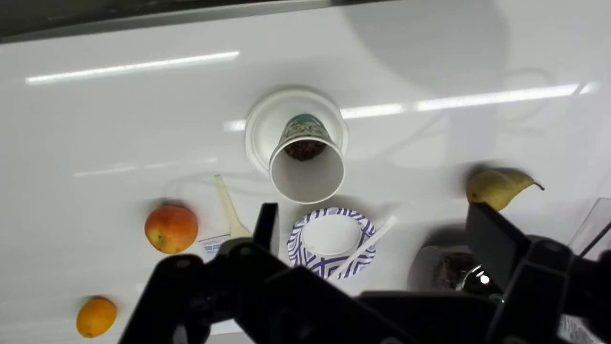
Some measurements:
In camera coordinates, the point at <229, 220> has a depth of 23 inches.
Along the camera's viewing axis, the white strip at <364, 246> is 23 inches out.
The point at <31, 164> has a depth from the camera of 21 inches.
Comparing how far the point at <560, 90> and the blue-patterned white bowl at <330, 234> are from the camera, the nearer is the point at <560, 90>.
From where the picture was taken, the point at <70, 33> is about 17 inches away.
